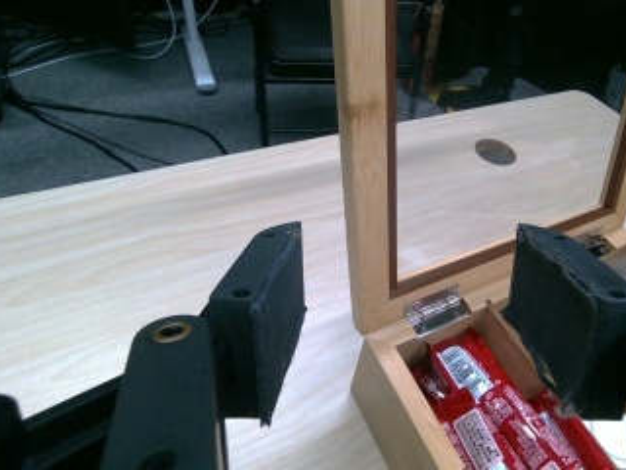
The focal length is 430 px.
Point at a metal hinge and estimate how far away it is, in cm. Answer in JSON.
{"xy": [435, 310], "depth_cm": 24.7}
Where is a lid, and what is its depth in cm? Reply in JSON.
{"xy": [460, 173], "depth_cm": 23.0}
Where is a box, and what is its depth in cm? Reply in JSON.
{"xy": [574, 149], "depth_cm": 27.4}
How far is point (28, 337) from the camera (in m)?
0.275
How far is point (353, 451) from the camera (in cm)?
25.9
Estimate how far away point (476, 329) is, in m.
0.262
